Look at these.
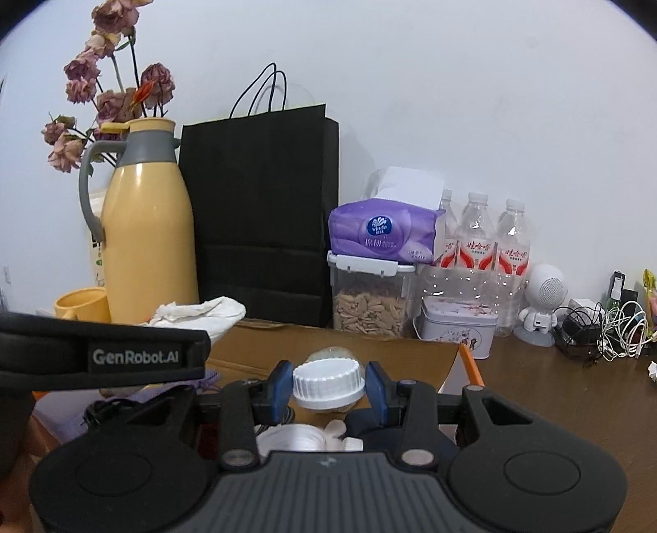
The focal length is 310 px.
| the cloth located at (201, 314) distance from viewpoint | 202 millimetres. |
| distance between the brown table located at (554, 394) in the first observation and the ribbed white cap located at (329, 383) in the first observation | 340 millimetres. |
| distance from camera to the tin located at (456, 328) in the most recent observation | 382 millimetres. |
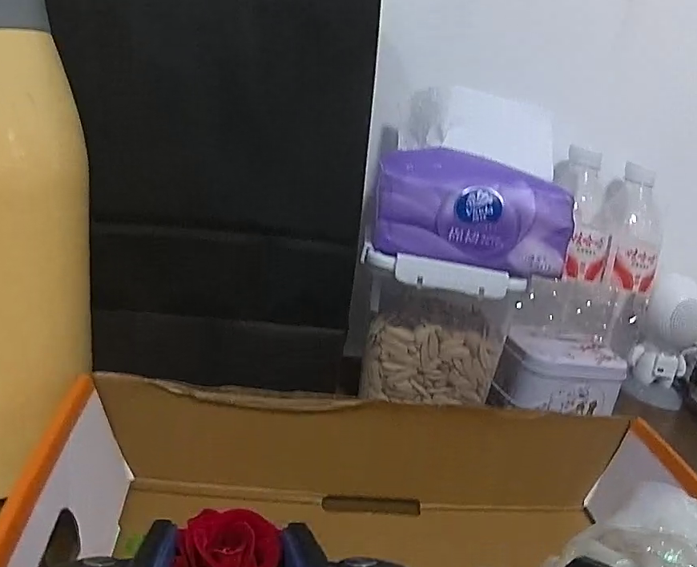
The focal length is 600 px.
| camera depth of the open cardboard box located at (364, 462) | 325 millimetres. |
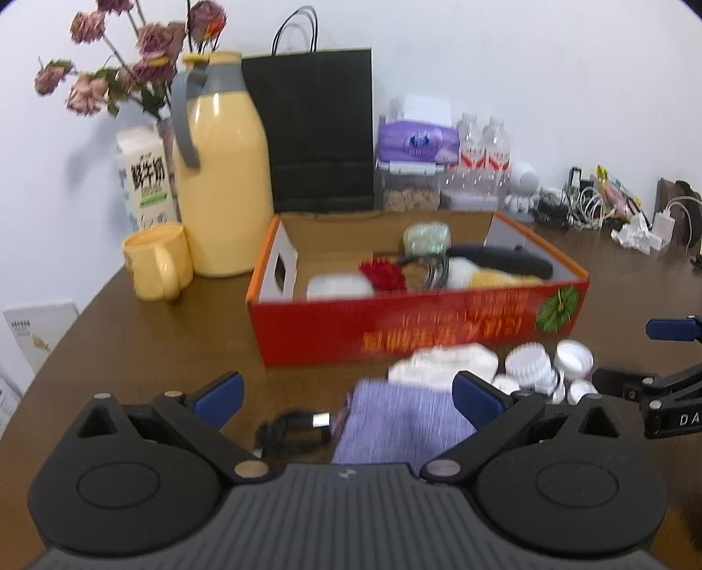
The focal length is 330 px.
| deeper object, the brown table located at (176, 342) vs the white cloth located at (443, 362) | The brown table. |
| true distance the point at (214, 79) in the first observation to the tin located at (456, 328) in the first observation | 630 millimetres. |
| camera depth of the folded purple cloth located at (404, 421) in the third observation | 208 millimetres. |
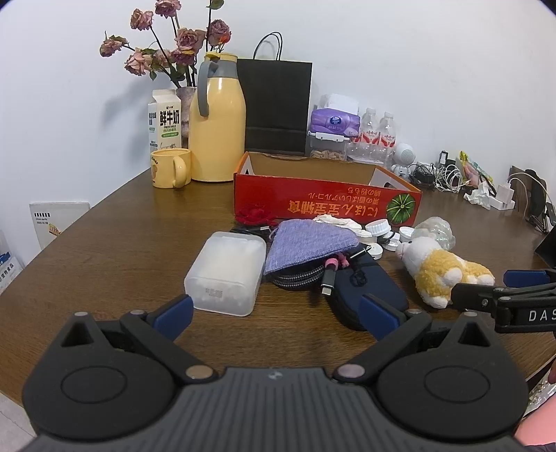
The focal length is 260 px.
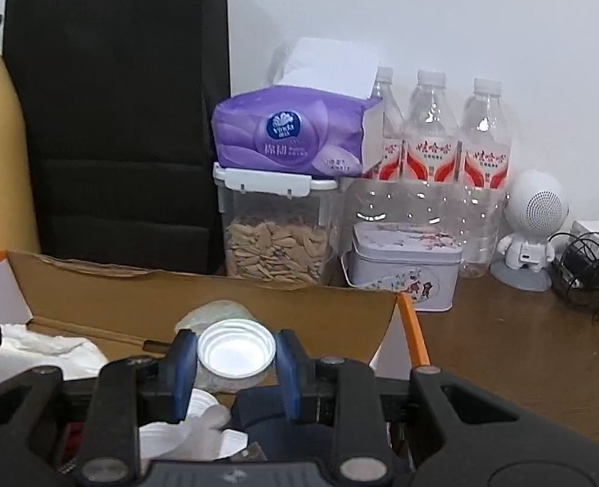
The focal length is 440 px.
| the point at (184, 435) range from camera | 168 millimetres. |
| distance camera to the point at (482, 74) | 465 millimetres. |
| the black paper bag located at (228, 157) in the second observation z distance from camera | 394 millimetres. |
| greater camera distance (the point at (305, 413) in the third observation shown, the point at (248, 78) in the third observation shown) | The point at (248, 78) in the third observation shown. |
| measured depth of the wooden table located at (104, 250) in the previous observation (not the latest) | 302 millimetres. |
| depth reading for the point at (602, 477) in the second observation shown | 355 millimetres. |
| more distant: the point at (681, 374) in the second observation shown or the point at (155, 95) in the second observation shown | The point at (681, 374) in the second observation shown. |
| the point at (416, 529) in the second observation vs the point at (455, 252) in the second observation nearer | The point at (416, 529) in the second observation. |
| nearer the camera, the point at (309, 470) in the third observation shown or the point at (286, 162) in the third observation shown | The point at (309, 470) in the third observation shown. |
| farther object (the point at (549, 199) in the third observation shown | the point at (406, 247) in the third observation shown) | The point at (549, 199) in the third observation shown. |
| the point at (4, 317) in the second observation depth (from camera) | 259 millimetres. |
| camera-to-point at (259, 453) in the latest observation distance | 163 millimetres. |
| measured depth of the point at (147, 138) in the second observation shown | 384 millimetres. |
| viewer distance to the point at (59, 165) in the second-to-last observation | 770 millimetres. |
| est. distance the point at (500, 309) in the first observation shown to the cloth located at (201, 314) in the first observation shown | 445 millimetres. |
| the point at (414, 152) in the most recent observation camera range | 457 millimetres. |
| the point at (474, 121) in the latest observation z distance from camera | 459 millimetres. |
